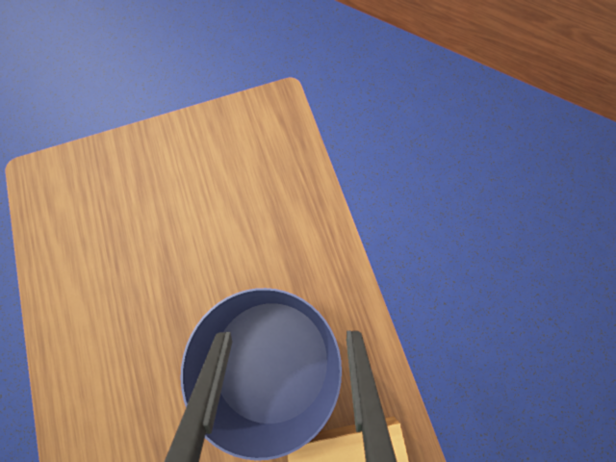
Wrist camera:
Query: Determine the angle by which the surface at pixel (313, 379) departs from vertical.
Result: 90 degrees
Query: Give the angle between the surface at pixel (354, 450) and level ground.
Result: 0 degrees
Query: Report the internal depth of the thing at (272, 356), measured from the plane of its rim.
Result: 0.046 m
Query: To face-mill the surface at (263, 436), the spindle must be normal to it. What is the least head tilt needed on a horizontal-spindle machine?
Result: 8 degrees
